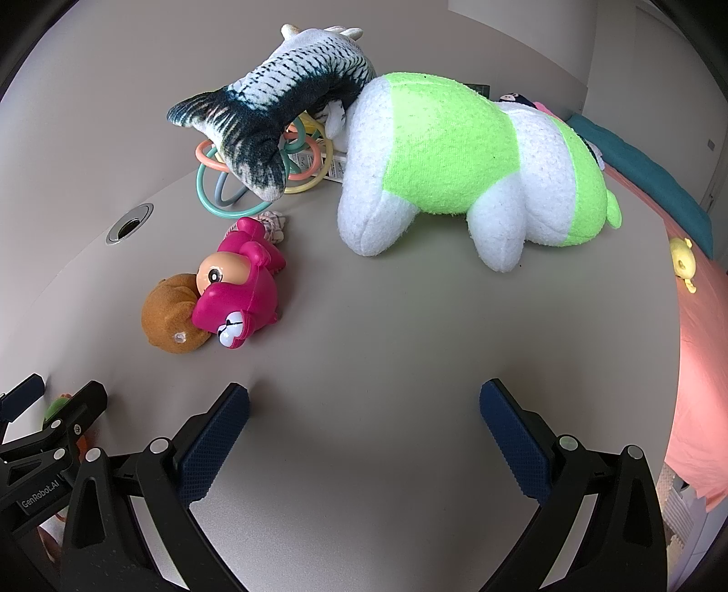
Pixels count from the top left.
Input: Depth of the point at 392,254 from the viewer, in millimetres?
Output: 187 millimetres
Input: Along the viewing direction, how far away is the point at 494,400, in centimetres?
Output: 10.5 centimetres
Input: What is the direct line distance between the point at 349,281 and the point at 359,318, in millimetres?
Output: 27 millimetres
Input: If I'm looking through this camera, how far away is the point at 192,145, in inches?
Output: 9.4 inches
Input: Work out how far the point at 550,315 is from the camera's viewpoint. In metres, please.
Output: 0.160 metres
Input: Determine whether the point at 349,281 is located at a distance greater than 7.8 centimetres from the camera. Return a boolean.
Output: true
